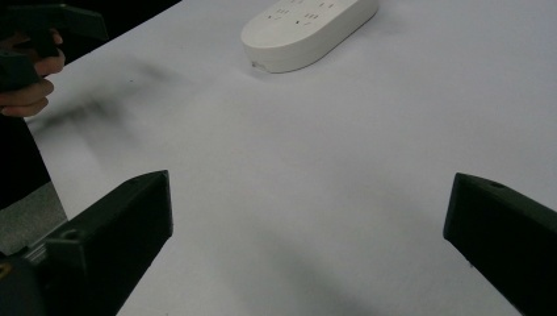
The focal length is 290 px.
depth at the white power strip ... 28 cm.
